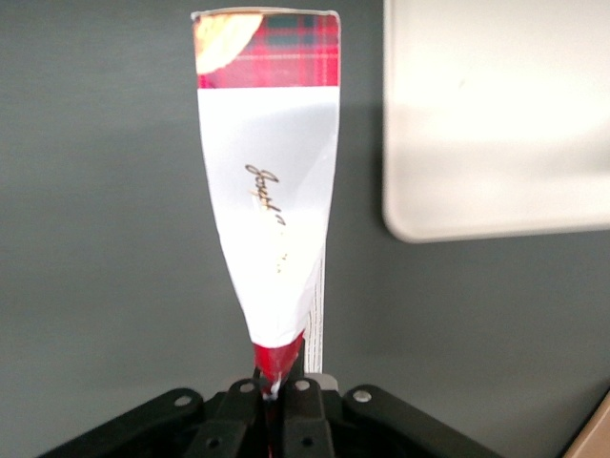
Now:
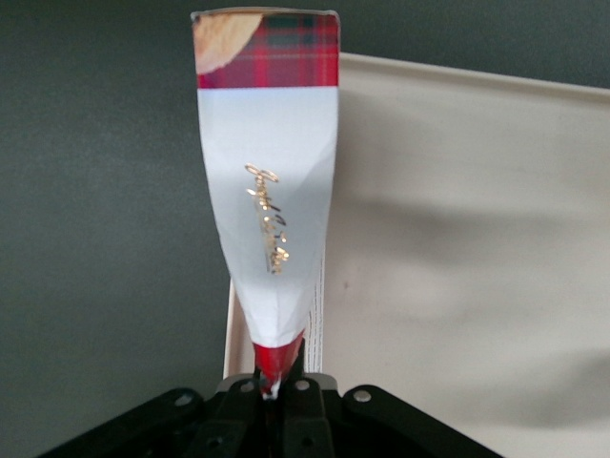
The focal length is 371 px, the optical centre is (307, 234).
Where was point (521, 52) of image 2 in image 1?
out of view
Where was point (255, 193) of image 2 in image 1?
moved
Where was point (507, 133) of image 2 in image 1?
out of view
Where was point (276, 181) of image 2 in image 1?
moved
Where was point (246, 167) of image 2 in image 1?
moved
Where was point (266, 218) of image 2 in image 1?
moved
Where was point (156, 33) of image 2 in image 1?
out of view
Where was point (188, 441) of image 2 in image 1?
on the gripper
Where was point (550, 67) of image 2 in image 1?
out of view
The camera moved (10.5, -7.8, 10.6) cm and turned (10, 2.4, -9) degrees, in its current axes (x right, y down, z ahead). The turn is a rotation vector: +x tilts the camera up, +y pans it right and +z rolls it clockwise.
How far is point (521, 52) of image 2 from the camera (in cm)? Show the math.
Same point in image 1: out of view, so can't triangulate
Depth: about 21.9 cm
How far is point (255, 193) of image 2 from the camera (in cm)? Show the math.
Same point in image 1: it moved, so can't triangulate
Depth: about 10.6 cm
